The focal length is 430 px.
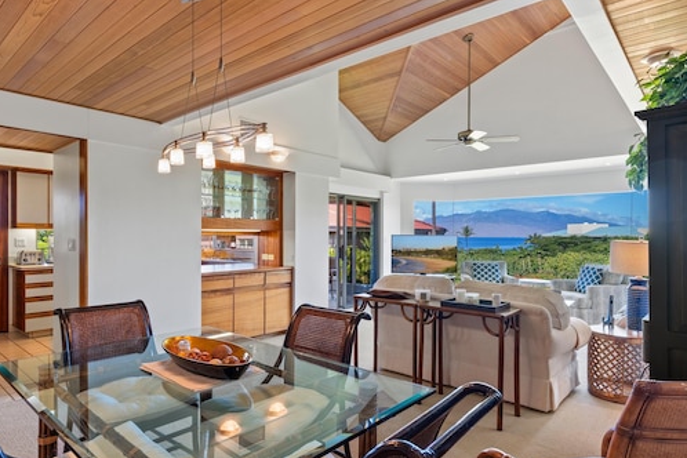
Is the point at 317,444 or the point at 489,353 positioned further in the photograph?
the point at 489,353

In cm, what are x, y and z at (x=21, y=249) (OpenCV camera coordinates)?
(-453, 28, 581)

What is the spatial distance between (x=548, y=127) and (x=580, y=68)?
938 millimetres

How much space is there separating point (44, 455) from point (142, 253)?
8.57ft

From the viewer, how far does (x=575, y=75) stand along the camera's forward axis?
688cm

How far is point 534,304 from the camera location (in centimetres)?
347

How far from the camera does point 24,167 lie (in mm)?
5515

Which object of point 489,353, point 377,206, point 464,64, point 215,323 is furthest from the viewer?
point 377,206

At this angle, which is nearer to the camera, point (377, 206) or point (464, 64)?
point (464, 64)

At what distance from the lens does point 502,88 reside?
24.7 feet

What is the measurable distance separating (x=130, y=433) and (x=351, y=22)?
2287 millimetres

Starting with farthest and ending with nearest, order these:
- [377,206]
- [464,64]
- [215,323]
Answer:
[377,206], [464,64], [215,323]

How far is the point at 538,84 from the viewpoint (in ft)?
23.6

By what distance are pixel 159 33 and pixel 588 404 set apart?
416 cm

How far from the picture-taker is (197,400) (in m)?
1.91

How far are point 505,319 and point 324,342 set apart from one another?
1.46m

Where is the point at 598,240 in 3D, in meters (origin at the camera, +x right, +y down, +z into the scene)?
(4.76, 0.23, 8.32)

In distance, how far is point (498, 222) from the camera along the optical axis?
9.47 meters

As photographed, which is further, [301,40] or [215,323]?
[215,323]

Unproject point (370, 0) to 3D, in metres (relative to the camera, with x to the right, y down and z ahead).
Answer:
(0.13, -1.14, 2.20)

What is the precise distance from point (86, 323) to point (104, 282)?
1.61 meters

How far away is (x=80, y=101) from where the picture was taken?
3.71 metres

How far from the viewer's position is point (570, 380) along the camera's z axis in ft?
12.5
